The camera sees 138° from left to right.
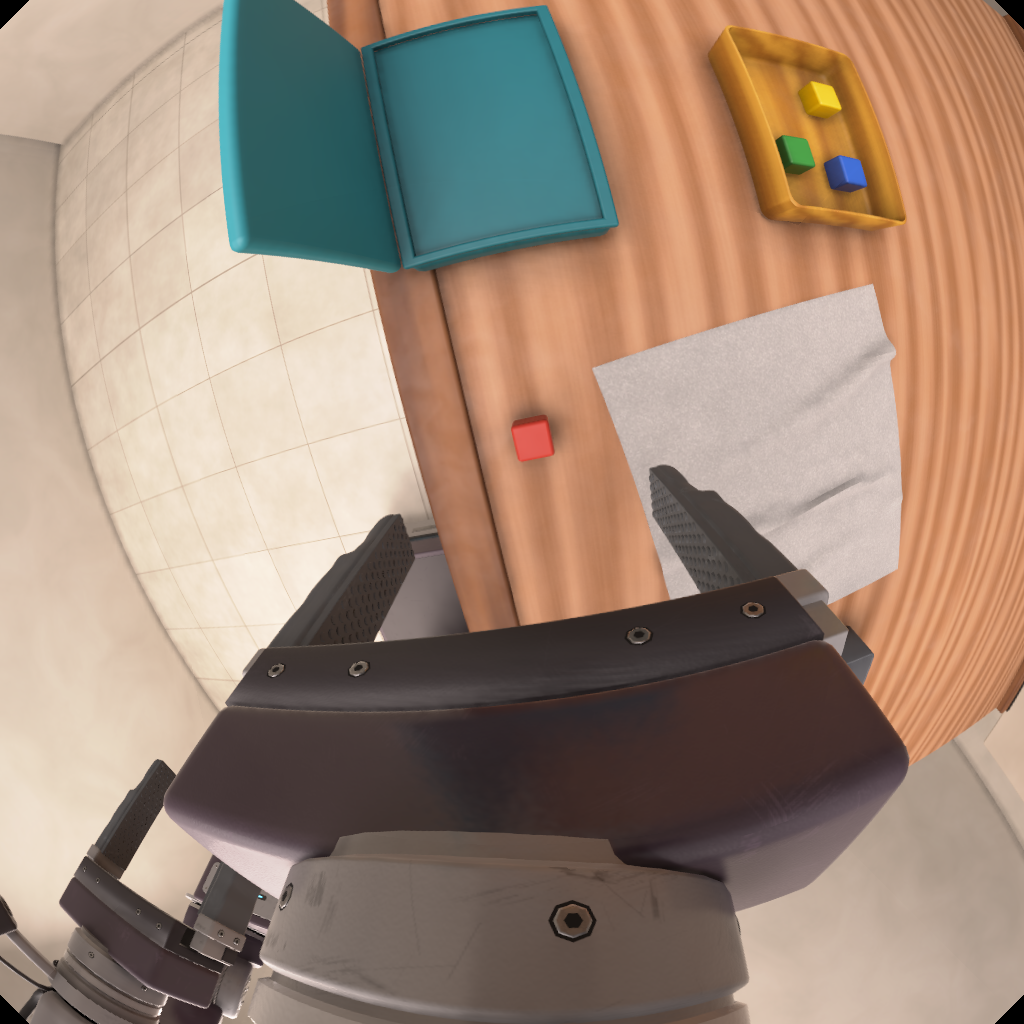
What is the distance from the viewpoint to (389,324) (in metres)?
0.294

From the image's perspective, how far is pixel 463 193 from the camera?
234 millimetres

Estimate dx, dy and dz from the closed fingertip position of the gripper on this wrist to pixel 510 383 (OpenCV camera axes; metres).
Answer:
(-0.008, -0.100, 0.130)

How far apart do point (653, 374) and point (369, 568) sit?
10.25 inches

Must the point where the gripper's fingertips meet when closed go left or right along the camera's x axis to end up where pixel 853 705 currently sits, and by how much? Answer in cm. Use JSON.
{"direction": "right", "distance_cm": 3.8}

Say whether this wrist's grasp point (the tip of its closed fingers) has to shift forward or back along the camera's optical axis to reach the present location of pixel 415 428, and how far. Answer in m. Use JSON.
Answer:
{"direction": "forward", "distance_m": 0.139}

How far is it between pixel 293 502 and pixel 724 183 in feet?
4.250

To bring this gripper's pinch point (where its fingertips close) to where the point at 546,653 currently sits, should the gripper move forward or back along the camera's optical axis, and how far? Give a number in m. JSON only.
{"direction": "back", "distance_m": 0.119}

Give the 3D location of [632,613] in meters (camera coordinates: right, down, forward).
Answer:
(0.021, 0.018, 0.071)

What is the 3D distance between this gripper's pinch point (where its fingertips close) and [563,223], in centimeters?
20.1

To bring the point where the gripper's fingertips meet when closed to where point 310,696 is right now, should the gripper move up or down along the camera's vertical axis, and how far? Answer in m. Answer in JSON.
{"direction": "down", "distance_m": 0.032}

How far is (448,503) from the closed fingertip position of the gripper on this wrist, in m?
0.173

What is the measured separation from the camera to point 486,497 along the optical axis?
0.346m

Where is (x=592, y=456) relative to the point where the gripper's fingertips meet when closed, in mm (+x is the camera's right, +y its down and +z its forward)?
(58, -46, 149)

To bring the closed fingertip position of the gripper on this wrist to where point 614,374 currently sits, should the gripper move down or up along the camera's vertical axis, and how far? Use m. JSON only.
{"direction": "up", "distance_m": 0.107}

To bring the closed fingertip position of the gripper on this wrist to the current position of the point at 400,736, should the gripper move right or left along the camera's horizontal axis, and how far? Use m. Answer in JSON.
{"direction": "left", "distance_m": 0.023}

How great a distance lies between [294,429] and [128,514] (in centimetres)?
101.0

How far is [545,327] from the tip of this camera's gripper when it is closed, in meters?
0.181

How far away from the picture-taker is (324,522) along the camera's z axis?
121.1 cm

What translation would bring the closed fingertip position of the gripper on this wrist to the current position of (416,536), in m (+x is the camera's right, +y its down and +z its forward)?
(-0.246, 0.060, 0.859)
